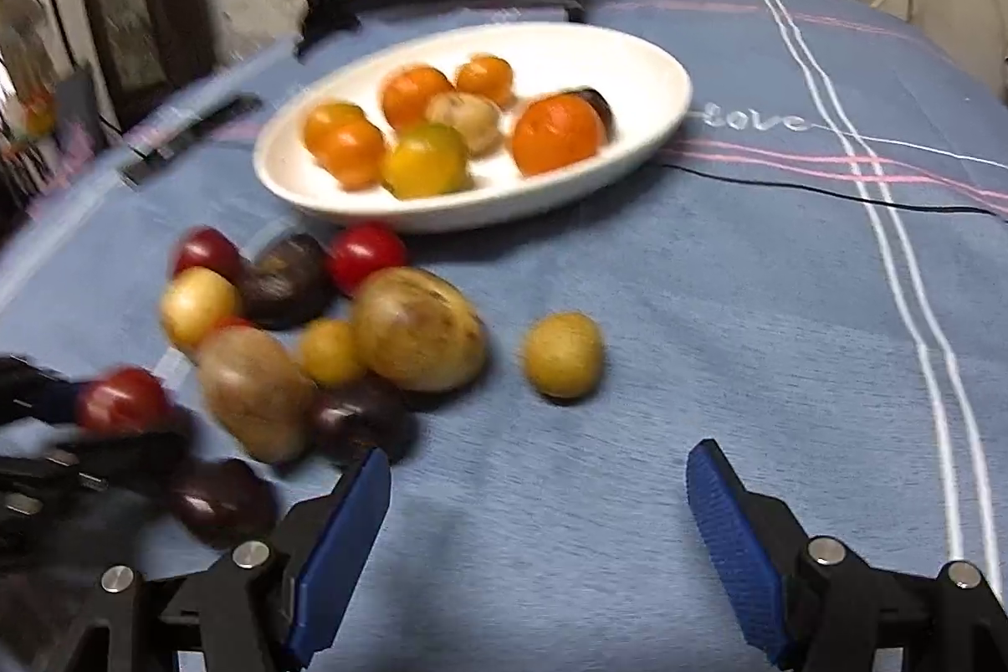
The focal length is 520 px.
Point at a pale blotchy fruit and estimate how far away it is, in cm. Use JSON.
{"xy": [416, 331], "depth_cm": 14.6}
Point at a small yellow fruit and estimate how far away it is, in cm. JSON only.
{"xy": [565, 346], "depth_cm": 15.4}
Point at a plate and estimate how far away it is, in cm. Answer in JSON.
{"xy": [643, 82], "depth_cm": 29.2}
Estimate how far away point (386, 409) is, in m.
0.146
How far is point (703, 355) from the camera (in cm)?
16.6
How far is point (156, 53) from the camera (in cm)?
115.9
